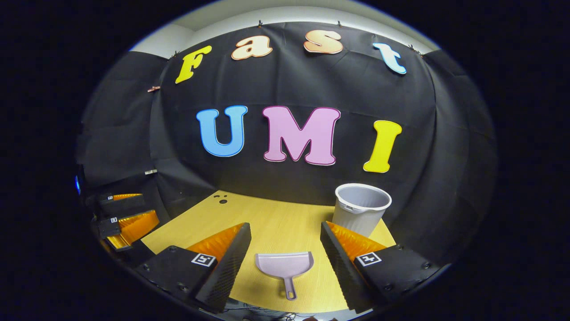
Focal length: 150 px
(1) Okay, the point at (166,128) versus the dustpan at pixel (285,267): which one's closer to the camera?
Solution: dustpan at pixel (285,267)
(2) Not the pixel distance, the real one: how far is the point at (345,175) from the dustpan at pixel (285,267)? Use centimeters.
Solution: 46.9
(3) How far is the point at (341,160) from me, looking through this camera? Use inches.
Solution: 21.9
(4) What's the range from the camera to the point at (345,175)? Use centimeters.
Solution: 58.0
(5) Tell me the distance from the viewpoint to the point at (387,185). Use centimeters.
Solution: 56.2
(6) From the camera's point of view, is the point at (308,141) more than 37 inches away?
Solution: Nope.
